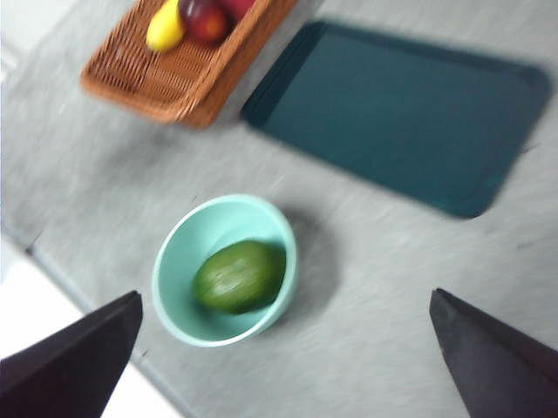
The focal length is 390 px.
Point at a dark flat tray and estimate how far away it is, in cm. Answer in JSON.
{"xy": [401, 108], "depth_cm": 37.2}
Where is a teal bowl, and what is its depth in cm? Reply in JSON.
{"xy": [179, 262], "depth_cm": 33.3}
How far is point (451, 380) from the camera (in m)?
0.270
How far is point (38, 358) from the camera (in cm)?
8.2
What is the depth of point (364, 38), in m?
0.426
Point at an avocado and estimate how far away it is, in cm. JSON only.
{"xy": [237, 275], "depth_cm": 29.6}
